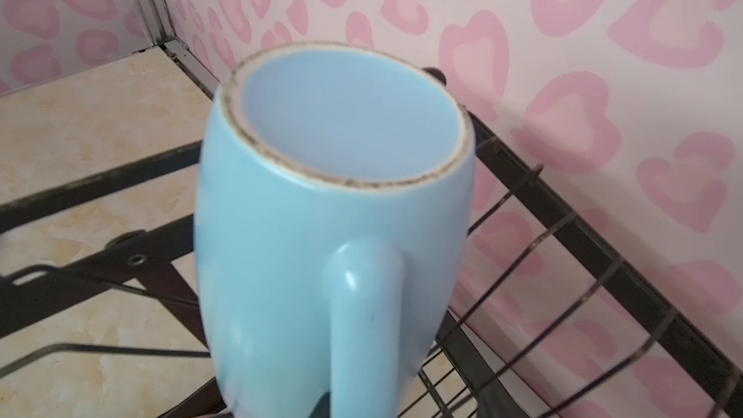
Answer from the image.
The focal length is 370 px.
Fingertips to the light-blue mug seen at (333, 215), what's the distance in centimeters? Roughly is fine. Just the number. 6
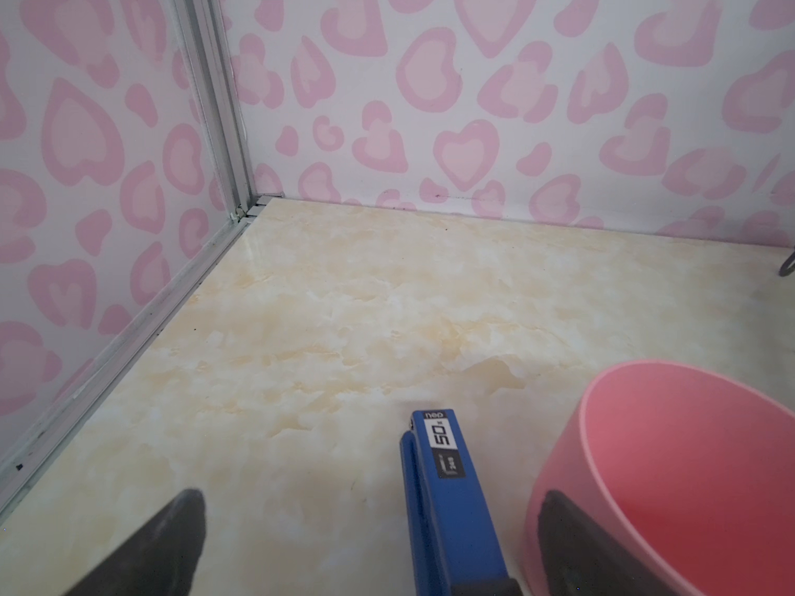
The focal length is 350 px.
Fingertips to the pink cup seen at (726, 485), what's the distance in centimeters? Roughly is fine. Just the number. 15
